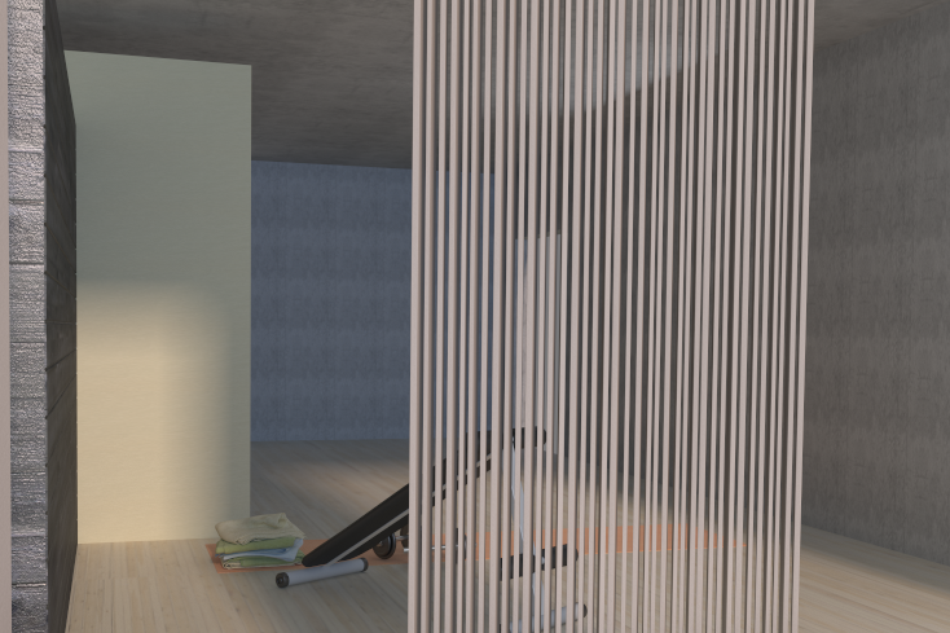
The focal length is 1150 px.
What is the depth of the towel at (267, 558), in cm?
554.8
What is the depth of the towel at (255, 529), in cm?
552.8
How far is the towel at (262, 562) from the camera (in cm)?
555.1
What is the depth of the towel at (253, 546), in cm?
550.7
